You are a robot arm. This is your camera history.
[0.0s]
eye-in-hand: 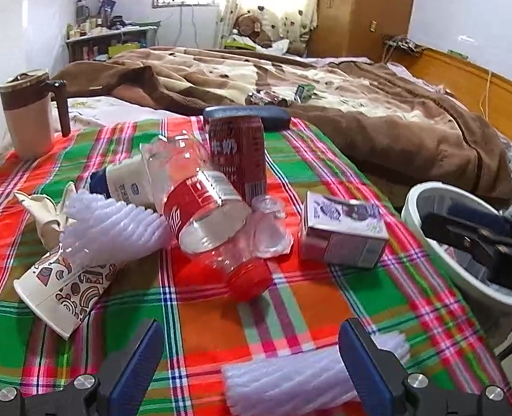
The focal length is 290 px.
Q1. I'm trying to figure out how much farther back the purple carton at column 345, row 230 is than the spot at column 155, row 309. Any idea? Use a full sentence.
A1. The depth of the purple carton at column 345, row 230 minus the depth of the spot at column 155, row 309 comes out to 36 mm.

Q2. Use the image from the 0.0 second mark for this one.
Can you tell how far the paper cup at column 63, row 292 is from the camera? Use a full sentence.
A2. Measured from the camera, the paper cup at column 63, row 292 is 158 mm away.

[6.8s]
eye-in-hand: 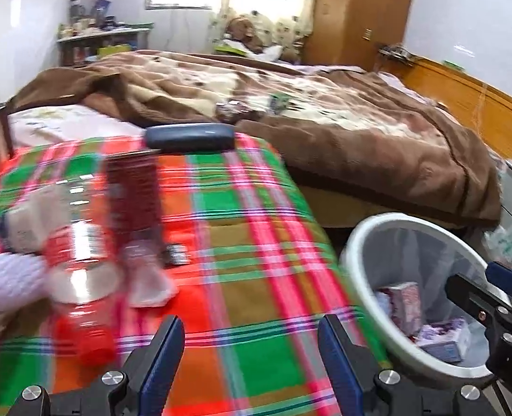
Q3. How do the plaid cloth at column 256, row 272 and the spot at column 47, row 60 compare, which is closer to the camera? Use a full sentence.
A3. Between the plaid cloth at column 256, row 272 and the spot at column 47, row 60, the one more in the foreground is the plaid cloth at column 256, row 272.

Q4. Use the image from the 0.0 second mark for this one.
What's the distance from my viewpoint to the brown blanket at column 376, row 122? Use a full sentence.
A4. The distance from the camera to the brown blanket at column 376, row 122 is 764 mm.

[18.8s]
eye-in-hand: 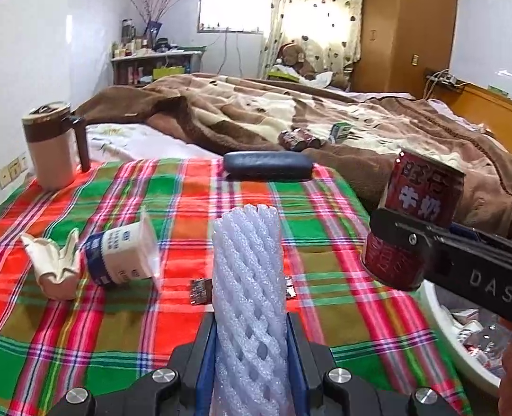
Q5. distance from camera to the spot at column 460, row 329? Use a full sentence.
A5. Looking through the camera, the spot at column 460, row 329 is about 303 mm away.

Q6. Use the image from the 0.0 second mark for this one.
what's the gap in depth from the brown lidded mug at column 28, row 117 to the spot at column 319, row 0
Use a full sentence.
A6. The range offset of the spot at column 319, row 0 beyond the brown lidded mug at column 28, row 117 is 1824 mm.

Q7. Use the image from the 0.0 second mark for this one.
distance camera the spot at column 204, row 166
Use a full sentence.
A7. The camera is separated from the spot at column 204, row 166 by 222 mm.

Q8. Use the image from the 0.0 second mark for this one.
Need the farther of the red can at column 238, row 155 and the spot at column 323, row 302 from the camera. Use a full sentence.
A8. Ranking the red can at column 238, row 155 and the spot at column 323, row 302 by depth, the farther comes out as the red can at column 238, row 155.

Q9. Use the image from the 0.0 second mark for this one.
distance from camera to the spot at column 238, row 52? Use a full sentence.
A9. The distance from the camera to the spot at column 238, row 52 is 1653 mm.

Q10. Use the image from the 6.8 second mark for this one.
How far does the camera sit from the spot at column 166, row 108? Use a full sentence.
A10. The range from the camera to the spot at column 166, row 108 is 749 mm.

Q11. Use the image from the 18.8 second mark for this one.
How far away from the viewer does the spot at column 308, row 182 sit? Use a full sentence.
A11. The depth at the spot at column 308, row 182 is 451 mm.

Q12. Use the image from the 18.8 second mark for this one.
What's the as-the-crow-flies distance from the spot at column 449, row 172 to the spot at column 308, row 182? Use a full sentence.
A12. In the real scene, the spot at column 449, row 172 and the spot at column 308, row 182 are separated by 313 mm, point to point.

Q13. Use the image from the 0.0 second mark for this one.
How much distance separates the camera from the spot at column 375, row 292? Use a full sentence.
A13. The spot at column 375, row 292 lies at roughly 218 mm from the camera.

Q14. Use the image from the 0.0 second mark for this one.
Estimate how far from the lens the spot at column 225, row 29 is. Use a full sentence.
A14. The z-distance from the camera to the spot at column 225, row 29 is 2275 mm.

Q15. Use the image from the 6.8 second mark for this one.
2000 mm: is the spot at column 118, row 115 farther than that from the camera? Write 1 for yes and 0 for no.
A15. 0

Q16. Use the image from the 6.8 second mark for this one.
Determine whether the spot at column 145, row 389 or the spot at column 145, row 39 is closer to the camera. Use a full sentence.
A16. When the spot at column 145, row 389 and the spot at column 145, row 39 are compared by distance to the camera, the closer is the spot at column 145, row 389.

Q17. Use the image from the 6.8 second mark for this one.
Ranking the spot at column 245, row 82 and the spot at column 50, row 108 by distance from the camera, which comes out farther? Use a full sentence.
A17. Comparing the spot at column 50, row 108 and the spot at column 245, row 82, the more distant object is the spot at column 245, row 82.

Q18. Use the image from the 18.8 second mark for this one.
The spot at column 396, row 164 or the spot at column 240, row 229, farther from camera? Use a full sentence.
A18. Of the pair the spot at column 396, row 164 and the spot at column 240, row 229, the one farther out is the spot at column 396, row 164.

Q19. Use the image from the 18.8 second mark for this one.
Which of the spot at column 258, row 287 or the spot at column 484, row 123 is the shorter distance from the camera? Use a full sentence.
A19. Looking at the spot at column 258, row 287 and the spot at column 484, row 123, the camera sits closer to the spot at column 258, row 287.

